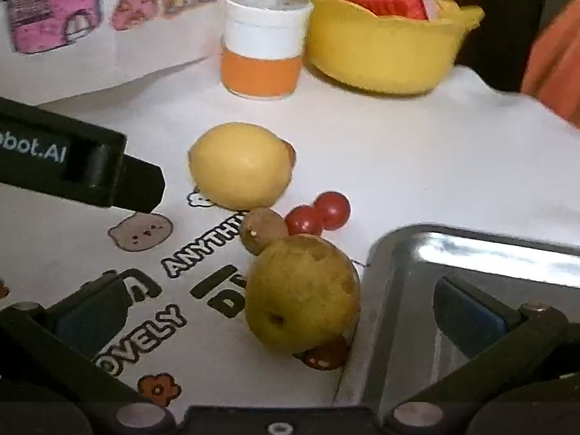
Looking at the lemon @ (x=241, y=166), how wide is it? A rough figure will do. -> 6 cm
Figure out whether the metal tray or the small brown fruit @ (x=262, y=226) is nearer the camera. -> The metal tray
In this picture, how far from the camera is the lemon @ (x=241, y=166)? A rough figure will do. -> 28 cm
